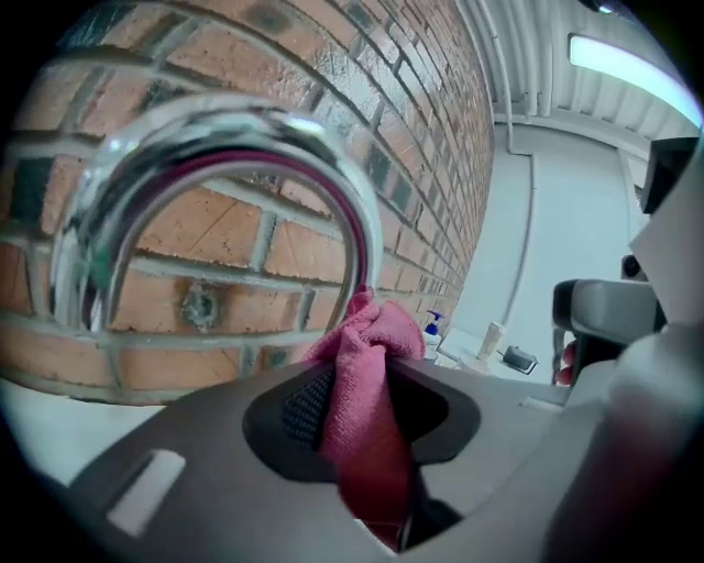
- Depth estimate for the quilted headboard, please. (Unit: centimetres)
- I don't see any quilted headboard in this image.
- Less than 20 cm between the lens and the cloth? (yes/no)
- Yes
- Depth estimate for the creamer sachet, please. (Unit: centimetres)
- I don't see a creamer sachet.
